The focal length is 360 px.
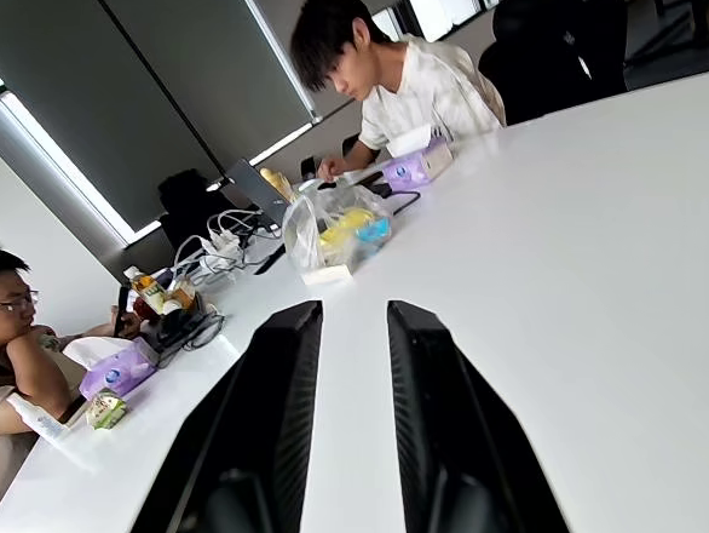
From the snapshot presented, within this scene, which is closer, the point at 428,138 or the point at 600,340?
the point at 600,340

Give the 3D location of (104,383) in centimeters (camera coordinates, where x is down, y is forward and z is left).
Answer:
(21.1, 65.9, 44.8)

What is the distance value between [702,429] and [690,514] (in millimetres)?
45

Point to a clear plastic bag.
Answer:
[333,227]

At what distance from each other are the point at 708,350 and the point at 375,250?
461 mm

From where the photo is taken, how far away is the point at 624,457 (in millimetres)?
179

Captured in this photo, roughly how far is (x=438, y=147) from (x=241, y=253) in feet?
2.300

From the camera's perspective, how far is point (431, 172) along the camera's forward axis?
2.645ft

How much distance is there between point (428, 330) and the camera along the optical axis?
0.241 ft

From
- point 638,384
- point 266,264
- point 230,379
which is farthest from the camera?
point 266,264

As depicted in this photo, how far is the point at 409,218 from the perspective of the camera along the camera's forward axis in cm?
67.4

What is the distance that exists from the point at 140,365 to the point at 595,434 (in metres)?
0.726

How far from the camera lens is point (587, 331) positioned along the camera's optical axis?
10.16 inches

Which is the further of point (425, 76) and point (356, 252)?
point (425, 76)

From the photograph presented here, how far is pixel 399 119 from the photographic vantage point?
106.8 cm

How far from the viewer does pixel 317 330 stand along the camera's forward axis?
3.72 inches

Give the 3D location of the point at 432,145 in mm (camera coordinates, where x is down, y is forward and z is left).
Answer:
(-264, 827, -173)

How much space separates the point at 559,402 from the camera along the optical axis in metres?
0.223
